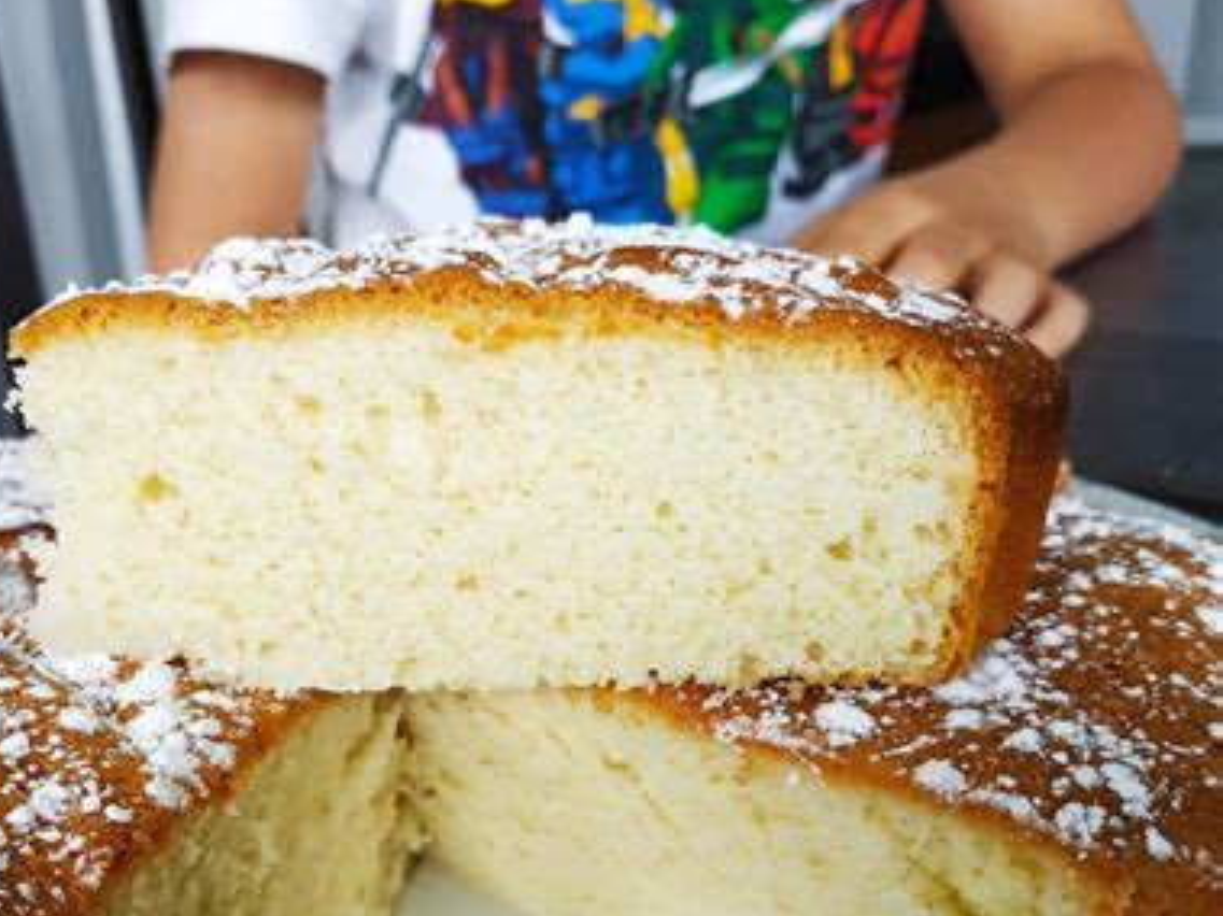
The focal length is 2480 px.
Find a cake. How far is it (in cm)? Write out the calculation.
Position in the image: (537, 466)
Opposite edges: (43, 456), (1050, 475)
Apparent span = √((1050 - 43)² + (475 - 456)²) = 1007 px
Physical span ≈ 12.5 cm
Distance = focal length · physical span / apparent span = 2480 · 12.5 / 1007 = 30.8 cm
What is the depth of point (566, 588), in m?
0.314
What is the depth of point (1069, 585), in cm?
32.6
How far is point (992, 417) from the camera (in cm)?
29.4
